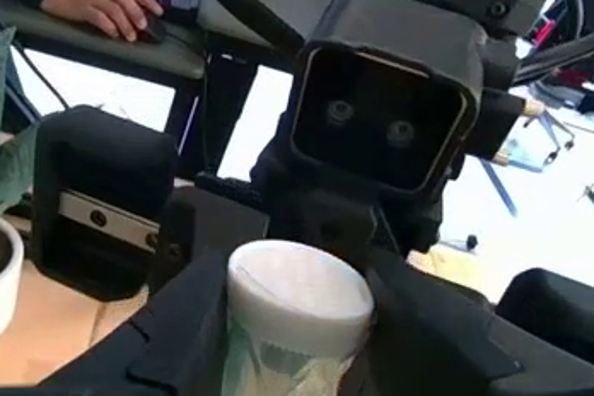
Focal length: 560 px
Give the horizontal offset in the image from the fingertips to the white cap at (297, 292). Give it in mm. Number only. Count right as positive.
-2
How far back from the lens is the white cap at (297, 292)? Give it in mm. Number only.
94
